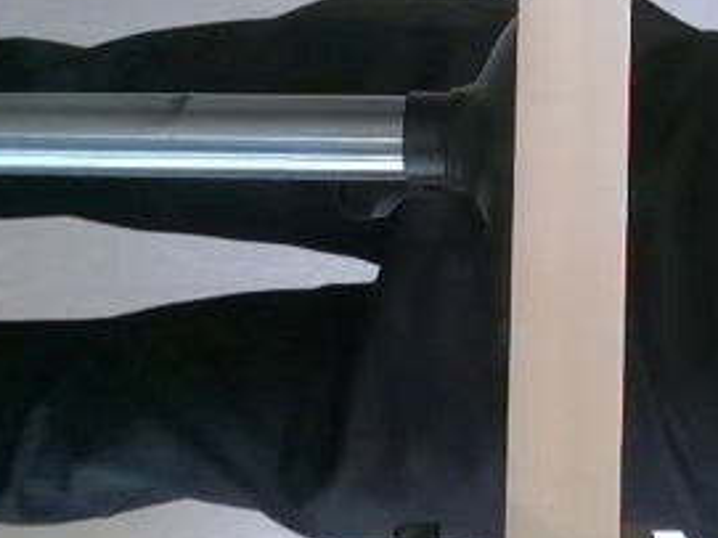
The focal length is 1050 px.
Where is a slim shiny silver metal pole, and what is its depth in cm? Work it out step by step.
Location: (104, 136)
Endpoints: (3, 174), (4, 97)
Size in pixels = √((4 − 3)² + (174 − 97)²) = 77 px
True size ≈ 2.7 cm
Distance from the camera = focal length × true size / size in pixels = 1050 × 2.7 / 77 = 36.8 cm
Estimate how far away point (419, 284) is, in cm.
63.3
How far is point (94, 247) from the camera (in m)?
1.282
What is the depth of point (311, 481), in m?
0.647
